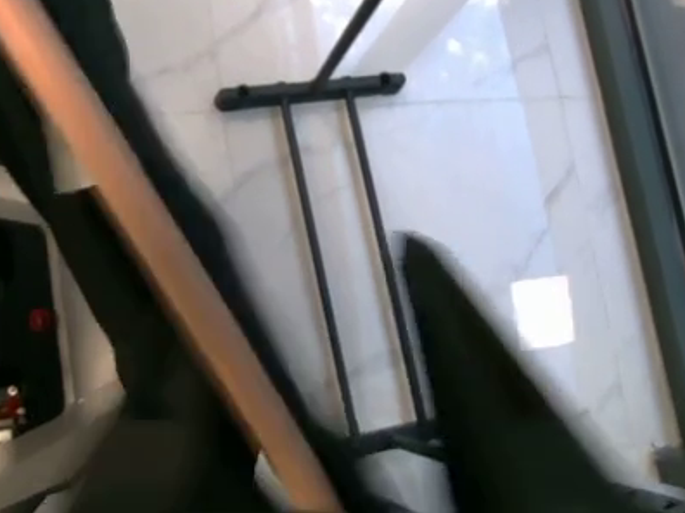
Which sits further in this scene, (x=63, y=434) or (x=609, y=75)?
(x=609, y=75)

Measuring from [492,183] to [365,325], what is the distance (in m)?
0.423

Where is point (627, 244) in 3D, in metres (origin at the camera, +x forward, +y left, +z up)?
(1.330, -0.624, 0.026)

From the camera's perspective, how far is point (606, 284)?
4.276 feet

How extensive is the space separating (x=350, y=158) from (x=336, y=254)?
0.675 feet

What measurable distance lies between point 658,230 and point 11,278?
50.29 inches

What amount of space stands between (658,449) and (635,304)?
31.3 centimetres

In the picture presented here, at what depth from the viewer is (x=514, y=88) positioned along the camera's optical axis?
131.4cm

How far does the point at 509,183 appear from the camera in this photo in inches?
50.12

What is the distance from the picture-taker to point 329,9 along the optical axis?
1211 millimetres

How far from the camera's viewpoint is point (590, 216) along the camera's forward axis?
131.7 cm

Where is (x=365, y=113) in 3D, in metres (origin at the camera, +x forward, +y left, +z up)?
(1.199, -0.045, 0.303)

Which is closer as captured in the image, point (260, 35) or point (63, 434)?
point (63, 434)

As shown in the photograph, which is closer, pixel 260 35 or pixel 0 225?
pixel 0 225

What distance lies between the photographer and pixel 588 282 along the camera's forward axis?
4.242 ft

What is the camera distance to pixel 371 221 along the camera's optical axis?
3.814ft

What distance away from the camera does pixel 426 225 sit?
1204 millimetres

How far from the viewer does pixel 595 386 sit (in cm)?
126.4

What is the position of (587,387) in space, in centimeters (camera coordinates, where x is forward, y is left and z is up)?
(125.8, -51.3, -28.0)

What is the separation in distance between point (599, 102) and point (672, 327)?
20.60 inches

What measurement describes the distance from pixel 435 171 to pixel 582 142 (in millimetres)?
367
